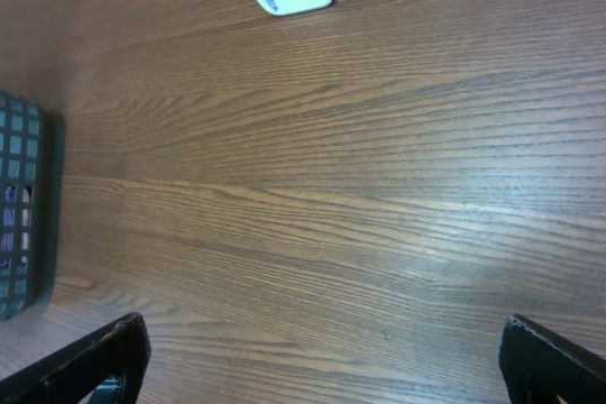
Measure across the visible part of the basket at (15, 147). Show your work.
True size ≈ 33.3 cm
Opposite edges: (15, 95), (15, 314)
Size in the image = 314 − 95 = 219 px
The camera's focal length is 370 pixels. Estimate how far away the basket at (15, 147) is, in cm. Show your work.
Distance = focal length × true size / size in the image = 370 × 33.3 / 219 = 56.3 cm
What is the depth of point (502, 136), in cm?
31.9
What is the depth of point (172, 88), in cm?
51.2
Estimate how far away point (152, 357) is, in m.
0.49
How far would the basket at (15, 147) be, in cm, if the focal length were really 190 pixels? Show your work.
Distance = focal length × true size / size in the image = 190 × 33.3 / 219 = 28.9 cm
